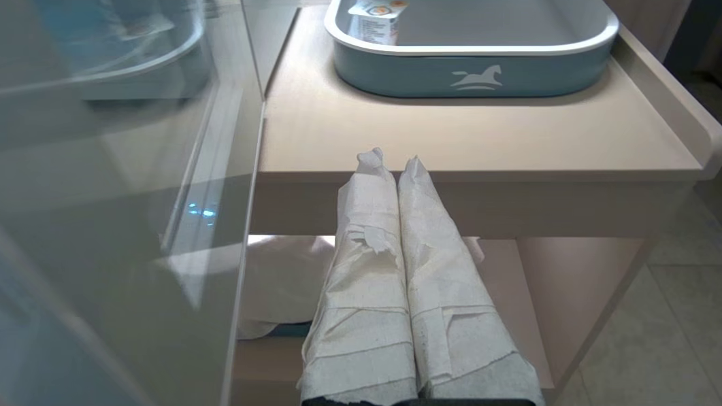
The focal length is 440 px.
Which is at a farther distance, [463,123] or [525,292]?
[525,292]

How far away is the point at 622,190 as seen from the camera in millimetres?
443

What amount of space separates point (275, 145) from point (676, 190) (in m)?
0.414

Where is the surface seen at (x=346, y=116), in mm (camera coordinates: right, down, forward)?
(-17, -98, 503)

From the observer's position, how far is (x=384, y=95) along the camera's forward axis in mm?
531

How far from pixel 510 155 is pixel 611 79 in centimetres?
20.8

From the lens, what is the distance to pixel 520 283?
3.040 ft

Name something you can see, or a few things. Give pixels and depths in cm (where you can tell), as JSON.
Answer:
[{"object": "door glass", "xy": [90, 207]}, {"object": "counter", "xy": [478, 139], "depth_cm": 46.2}, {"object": "grey-blue plastic tray", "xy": [471, 71], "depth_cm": 49.6}]

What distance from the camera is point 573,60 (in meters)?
0.487

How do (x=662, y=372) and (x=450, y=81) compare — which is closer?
(x=450, y=81)

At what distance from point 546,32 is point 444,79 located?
236mm

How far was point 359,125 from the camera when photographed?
488mm

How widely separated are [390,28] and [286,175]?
24.1 cm

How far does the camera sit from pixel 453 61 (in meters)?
0.490

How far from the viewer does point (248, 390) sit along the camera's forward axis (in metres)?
0.837

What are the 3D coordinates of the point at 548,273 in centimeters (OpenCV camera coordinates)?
(34.3, 12.9, 80.8)

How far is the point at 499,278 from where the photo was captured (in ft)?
3.104

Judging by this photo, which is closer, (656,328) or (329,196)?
(329,196)
